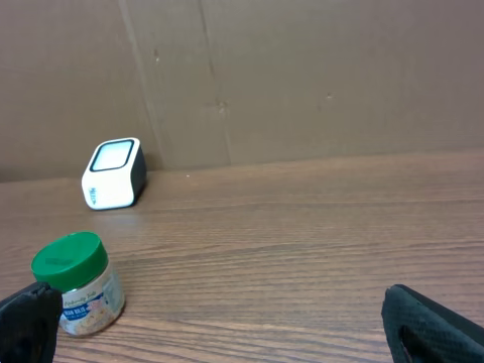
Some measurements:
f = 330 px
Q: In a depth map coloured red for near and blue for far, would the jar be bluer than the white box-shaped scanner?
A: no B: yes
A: A: no
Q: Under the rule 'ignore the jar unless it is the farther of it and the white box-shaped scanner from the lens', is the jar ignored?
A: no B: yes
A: B: yes
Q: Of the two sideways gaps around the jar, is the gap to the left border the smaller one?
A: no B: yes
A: B: yes
